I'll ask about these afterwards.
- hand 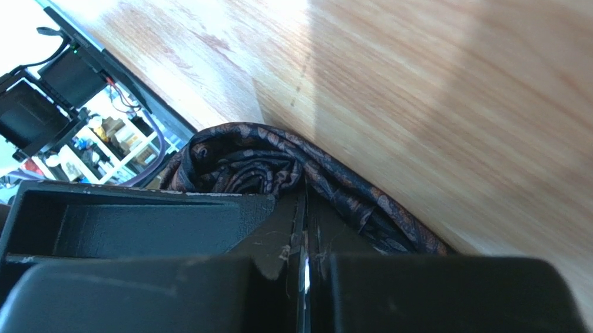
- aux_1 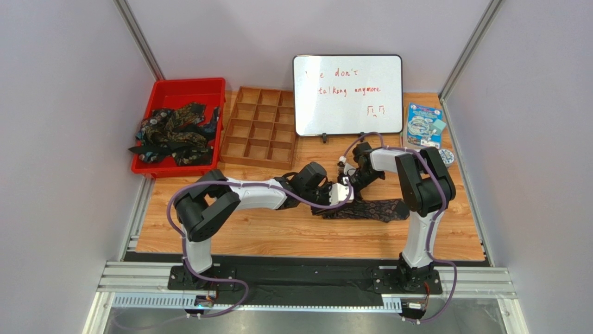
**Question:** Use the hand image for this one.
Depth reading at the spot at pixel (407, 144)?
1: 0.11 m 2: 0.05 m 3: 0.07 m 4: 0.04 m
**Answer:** 3

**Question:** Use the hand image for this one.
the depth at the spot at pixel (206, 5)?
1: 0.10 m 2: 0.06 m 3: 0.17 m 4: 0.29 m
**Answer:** 1

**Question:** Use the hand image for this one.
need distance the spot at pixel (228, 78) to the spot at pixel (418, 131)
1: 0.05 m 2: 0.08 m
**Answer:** 2

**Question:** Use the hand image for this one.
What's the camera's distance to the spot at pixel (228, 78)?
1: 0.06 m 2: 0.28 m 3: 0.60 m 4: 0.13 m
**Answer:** 4

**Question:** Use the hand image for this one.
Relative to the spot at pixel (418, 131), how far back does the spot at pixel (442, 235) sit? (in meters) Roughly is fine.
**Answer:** 0.03 m

